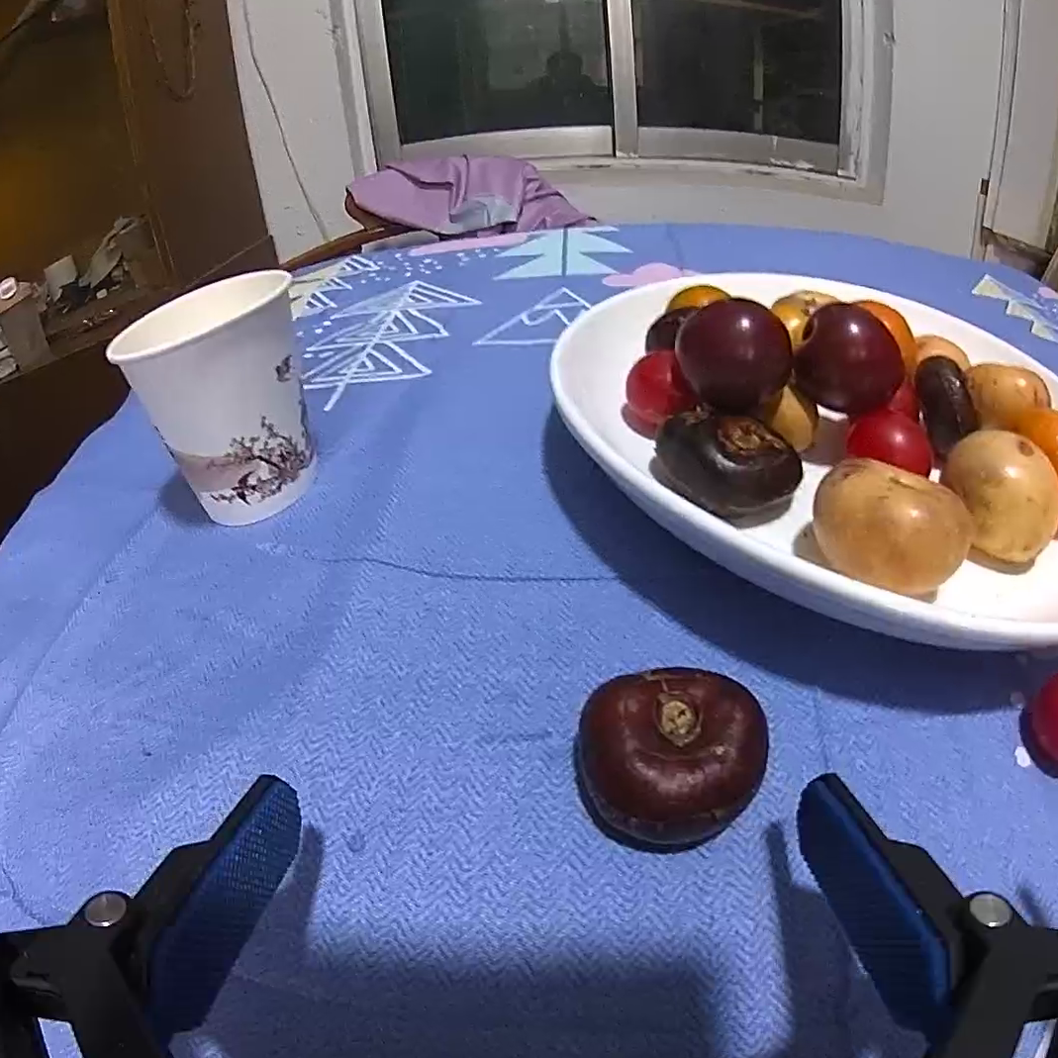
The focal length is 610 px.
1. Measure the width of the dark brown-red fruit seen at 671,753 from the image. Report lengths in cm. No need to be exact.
The span of the dark brown-red fruit seen at 671,753 from edge to edge is 4 cm.
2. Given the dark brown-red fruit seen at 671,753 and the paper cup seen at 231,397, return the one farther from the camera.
Checking the dark brown-red fruit seen at 671,753 against the paper cup seen at 231,397, the farther from the camera turns out to be the paper cup.
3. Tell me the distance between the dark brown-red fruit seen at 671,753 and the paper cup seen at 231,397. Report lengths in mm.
The paper cup seen at 231,397 lies at a distance from the dark brown-red fruit seen at 671,753 of about 175 mm.
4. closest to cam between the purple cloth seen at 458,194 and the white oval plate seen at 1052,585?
Between the purple cloth seen at 458,194 and the white oval plate seen at 1052,585, the one that comes first in depth is the white oval plate.
